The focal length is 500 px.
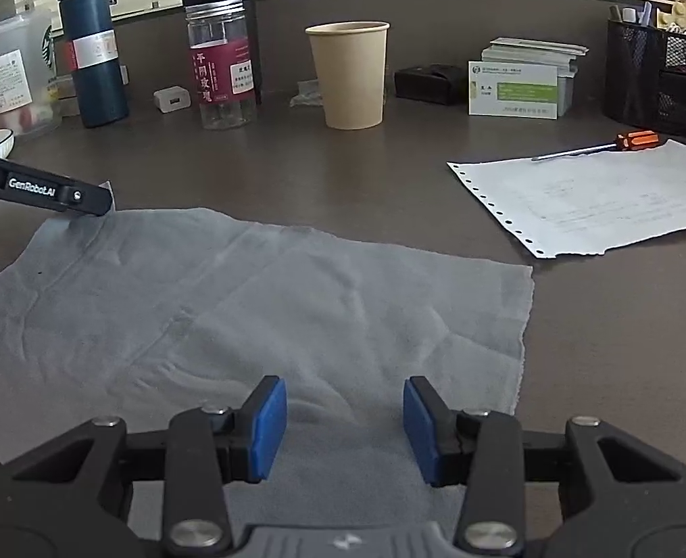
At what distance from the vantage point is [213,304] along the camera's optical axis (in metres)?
0.230

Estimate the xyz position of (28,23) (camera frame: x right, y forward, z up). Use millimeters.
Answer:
(-423, 512, 339)

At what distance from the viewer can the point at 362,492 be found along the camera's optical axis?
14.2 centimetres

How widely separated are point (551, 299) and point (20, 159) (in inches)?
22.85

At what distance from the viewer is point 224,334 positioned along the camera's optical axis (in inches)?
8.25

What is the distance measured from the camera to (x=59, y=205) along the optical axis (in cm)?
23.4

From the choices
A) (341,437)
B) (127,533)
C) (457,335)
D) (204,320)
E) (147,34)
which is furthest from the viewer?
(147,34)

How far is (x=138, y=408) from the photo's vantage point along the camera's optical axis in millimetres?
175

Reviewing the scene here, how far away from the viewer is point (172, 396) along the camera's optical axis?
18.0 cm

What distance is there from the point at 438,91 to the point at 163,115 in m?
0.329

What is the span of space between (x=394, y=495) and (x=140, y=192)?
0.311 meters

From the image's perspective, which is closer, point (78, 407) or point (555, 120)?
point (78, 407)

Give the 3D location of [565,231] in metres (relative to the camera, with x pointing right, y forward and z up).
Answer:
(0.124, 0.261, 0.026)

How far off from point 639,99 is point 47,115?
743 mm

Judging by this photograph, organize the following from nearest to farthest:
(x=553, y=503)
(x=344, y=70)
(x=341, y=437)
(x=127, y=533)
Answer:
(x=127, y=533) < (x=553, y=503) < (x=341, y=437) < (x=344, y=70)

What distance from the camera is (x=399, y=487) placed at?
14.3 centimetres

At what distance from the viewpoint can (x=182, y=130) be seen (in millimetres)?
502

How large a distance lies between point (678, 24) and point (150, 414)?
60.0 cm

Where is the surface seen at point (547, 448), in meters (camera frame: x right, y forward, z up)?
(0.039, 0.086, -0.032)

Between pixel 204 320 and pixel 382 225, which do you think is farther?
pixel 382 225

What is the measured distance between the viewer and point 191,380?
0.187 meters

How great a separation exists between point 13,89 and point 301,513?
67.6 centimetres

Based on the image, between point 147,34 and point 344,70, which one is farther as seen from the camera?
point 147,34
